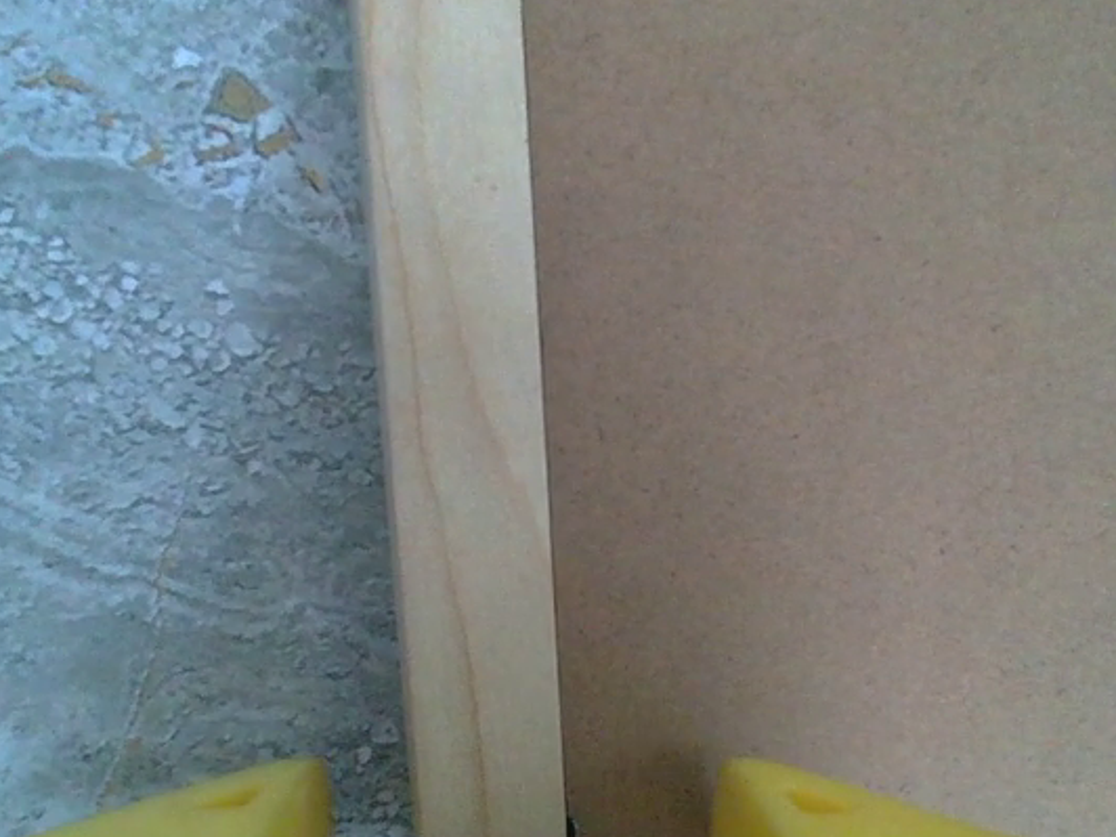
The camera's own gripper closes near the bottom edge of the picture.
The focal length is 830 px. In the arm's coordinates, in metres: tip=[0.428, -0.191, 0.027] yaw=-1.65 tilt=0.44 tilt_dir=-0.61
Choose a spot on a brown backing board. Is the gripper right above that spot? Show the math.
Brown backing board: pixel (856, 244)
Going straight down, the gripper lands at: (521, 806)
Offset right in the image ≈ 0.043 m
Offset up in the image ≈ 0.065 m
Image right, in the arm's axes = (cos(yaw), sin(yaw)) = (cos(-1.65), sin(-1.65)) = (-0.079, -0.997)
Image up, in the arm's axes = (-sin(yaw), cos(yaw)) = (0.997, -0.079)
Move = offset right · image right + offset up · image up = 0.043 · (-0.079, -0.997) + 0.065 · (0.997, -0.079) = (0.061, -0.048) m
New position = tip + move = (0.428, -0.191) + (0.061, -0.048) = (0.489, -0.239) m
Length of the move = √(0.061² + (-0.048)²) = 0.078 m
Lined up (within 0.02 m)? 0.078 ≥ 0.02, so no
